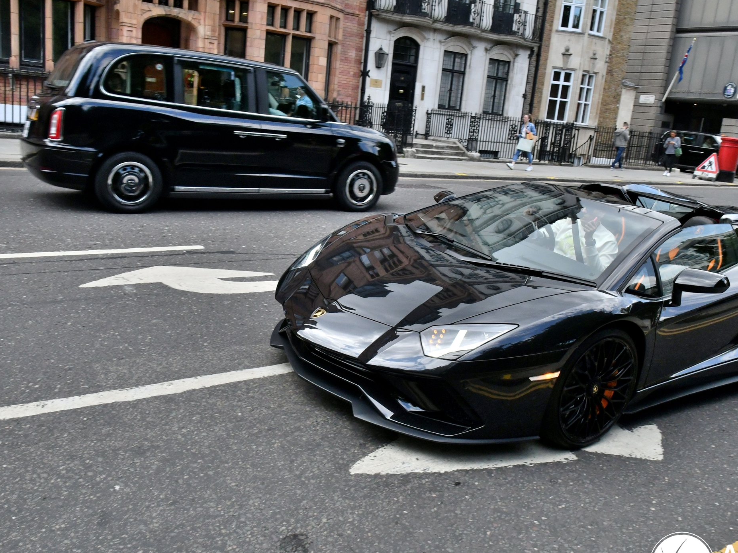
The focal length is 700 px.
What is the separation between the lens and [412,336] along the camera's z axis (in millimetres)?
3403

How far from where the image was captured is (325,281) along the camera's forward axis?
402 cm

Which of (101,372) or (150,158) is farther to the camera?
(150,158)

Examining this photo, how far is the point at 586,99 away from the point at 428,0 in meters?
10.1

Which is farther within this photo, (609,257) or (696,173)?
(696,173)

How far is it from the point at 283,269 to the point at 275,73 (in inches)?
138

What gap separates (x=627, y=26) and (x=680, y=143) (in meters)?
6.36

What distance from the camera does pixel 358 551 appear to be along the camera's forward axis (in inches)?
107

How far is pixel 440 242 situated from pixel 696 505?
203cm

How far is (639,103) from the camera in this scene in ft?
122

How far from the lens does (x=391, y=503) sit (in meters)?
3.04

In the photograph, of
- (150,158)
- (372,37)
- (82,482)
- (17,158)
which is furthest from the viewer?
(372,37)

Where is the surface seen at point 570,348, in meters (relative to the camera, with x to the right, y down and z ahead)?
(1.00, 0.36, 3.47)

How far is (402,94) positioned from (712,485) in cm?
2347

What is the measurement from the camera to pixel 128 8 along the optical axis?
1745cm

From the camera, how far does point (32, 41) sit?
677 inches

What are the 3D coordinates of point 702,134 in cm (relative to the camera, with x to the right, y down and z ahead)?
(1479, -630, 3083)

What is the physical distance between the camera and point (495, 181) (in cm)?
1894

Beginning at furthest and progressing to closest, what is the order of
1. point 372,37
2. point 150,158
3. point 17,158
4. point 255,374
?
1. point 372,37
2. point 17,158
3. point 150,158
4. point 255,374

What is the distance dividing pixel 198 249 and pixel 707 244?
4603mm

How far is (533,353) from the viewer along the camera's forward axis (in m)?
3.37

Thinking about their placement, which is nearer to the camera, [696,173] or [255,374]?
[255,374]

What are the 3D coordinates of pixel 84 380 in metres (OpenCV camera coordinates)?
(-1.55, 0.57, 3.88)
